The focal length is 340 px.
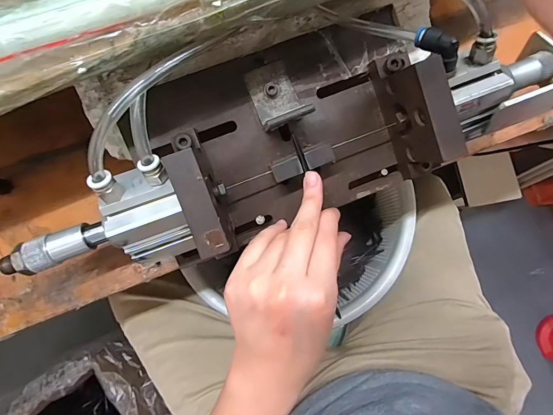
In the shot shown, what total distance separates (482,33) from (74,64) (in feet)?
0.854

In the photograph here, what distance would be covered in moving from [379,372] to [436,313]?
118 mm

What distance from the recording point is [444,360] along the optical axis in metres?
0.414

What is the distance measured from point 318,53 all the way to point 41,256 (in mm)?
258

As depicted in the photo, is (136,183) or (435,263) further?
(435,263)

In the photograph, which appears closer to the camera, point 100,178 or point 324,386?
point 100,178

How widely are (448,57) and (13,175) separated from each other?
14.92 inches

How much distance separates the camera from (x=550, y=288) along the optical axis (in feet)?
3.372

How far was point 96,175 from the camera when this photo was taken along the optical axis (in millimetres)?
208

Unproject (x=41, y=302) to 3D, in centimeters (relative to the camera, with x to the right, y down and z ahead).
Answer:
(-20.5, 8.2, 30.6)

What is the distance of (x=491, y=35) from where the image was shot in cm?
21.9

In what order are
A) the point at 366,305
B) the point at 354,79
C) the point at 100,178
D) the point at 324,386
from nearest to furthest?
the point at 100,178
the point at 354,79
the point at 324,386
the point at 366,305

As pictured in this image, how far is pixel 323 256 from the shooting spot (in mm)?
215

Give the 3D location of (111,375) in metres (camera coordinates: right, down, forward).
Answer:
(-0.256, 0.260, 0.550)

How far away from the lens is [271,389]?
22.2 cm

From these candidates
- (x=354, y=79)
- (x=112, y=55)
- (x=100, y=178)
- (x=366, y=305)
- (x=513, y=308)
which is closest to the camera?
(x=112, y=55)

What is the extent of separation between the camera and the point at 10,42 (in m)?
0.174

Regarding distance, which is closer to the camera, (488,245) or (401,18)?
(401,18)

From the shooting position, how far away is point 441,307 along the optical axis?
443 millimetres

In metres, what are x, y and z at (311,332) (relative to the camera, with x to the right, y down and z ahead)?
(0.021, 0.073, 0.203)

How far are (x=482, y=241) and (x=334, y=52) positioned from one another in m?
1.089

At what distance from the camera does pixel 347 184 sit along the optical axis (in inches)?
11.58

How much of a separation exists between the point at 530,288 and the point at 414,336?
2.931 feet
